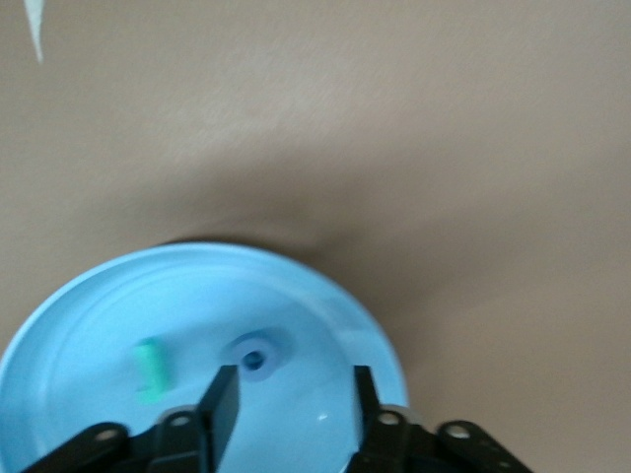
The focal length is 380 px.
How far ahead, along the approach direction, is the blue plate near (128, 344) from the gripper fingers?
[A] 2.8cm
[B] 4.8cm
[A] 2.8cm
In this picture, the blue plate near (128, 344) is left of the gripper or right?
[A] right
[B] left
[B] left
